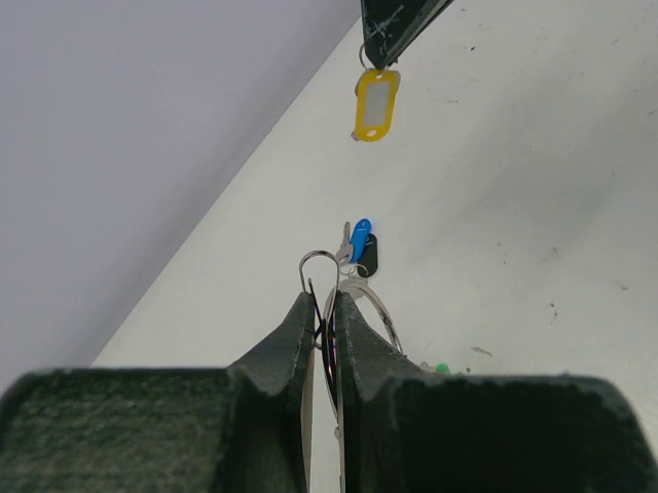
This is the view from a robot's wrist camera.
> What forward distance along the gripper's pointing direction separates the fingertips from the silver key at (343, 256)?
17 cm
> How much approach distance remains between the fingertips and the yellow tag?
12 cm
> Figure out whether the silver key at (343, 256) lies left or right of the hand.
right
